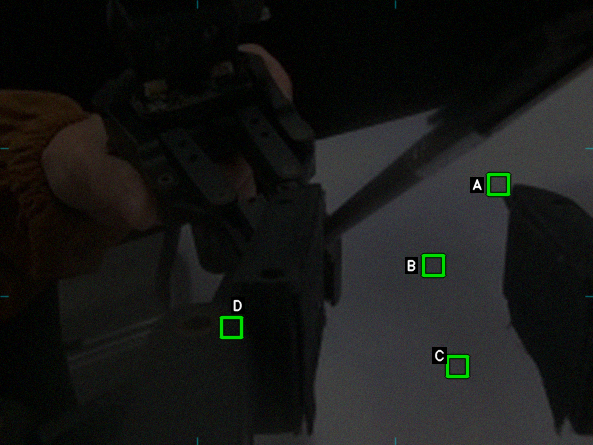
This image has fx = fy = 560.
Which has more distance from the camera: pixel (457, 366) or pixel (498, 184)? pixel (498, 184)
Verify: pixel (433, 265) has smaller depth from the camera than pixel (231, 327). no
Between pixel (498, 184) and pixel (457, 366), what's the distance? 17.0 centimetres
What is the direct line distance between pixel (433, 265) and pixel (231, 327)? 29.6 centimetres
